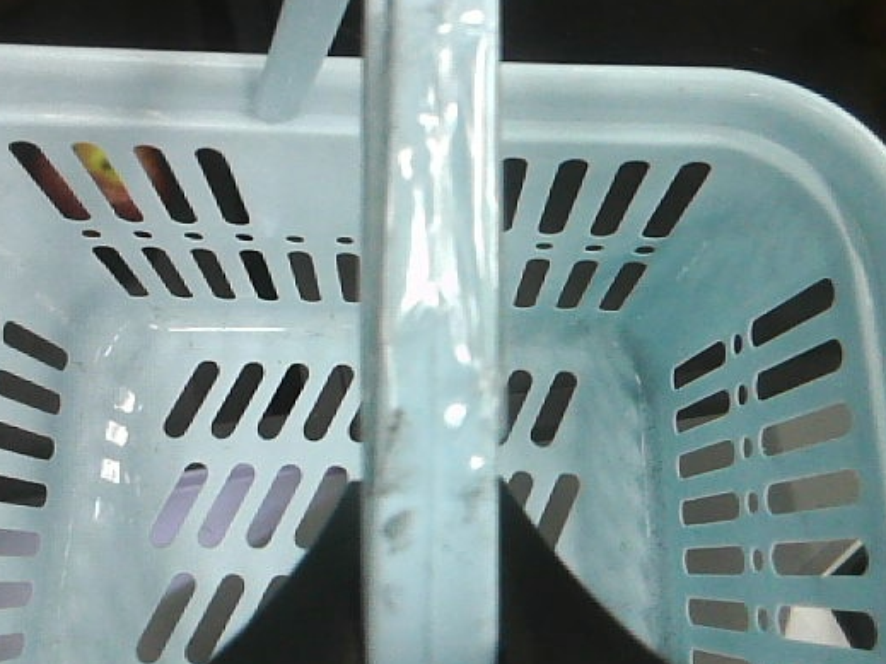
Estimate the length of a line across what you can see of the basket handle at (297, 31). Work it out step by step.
Actual span: about 1.1 cm
Endpoints: (277, 25), (331, 41)
Apparent span = sqrt((331 - 277)^2 + (41 - 25)^2) = 56 px
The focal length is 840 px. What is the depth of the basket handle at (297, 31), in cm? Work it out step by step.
Depth = focal length * actual span / apparent span = 840 * 1.1 / 56 = 16.5 cm
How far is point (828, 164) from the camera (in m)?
0.206
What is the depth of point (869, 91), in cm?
90.9
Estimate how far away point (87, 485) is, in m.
0.316
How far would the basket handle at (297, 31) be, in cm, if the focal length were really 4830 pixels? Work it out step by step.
Depth = focal length * actual span / apparent span = 4830 * 1.1 / 56 = 94.9 cm
